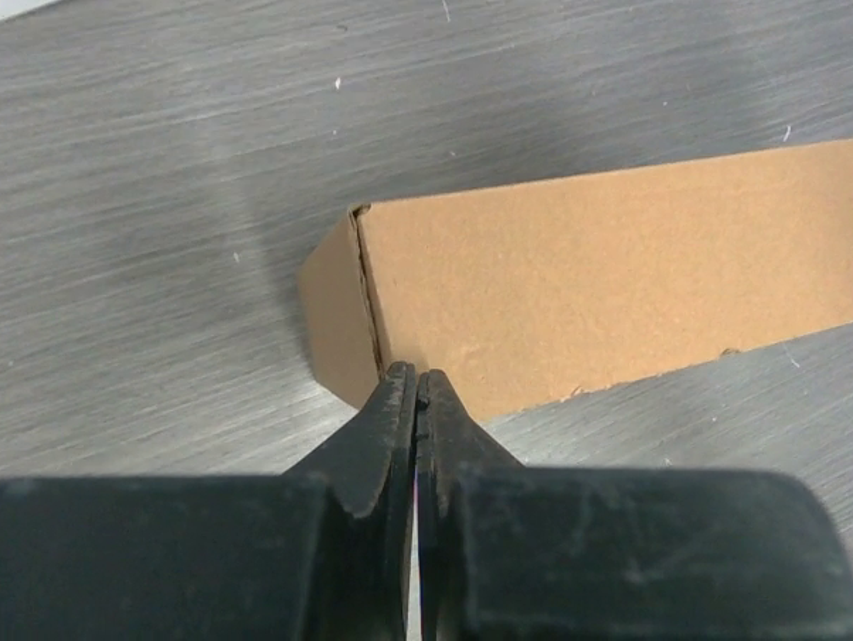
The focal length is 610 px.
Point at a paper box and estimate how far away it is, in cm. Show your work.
Position in the image: (673, 280)
Edge pixels: (655, 166), (682, 368)
Size in the image = sqrt((682 - 655)^2 + (368 - 166)^2) = 204 px
Actual size: about 6.1 cm
Distance = focal length * actual size / size in the image = 610 * 6.1 / 204 = 18.2 cm
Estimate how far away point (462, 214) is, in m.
0.163
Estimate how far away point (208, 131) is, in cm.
32.3
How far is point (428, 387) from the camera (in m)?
0.126
